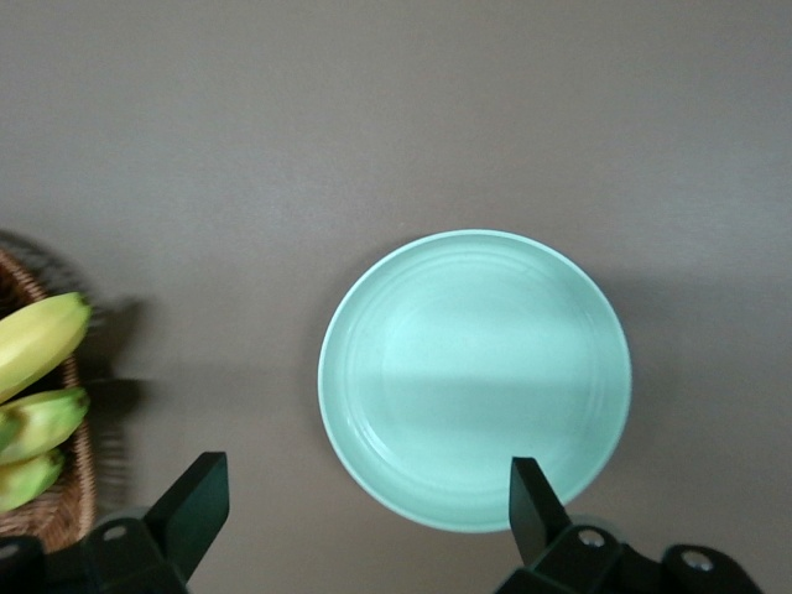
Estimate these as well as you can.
Along the approach direction, how far must the gripper still advance to reach the mint-green plate at x=474, y=353 (millimetres)? Just the number.
163

If the jaws kept going straight ahead, would they pass within 40 mm of the mint-green plate at x=474, y=353? True or false?
false

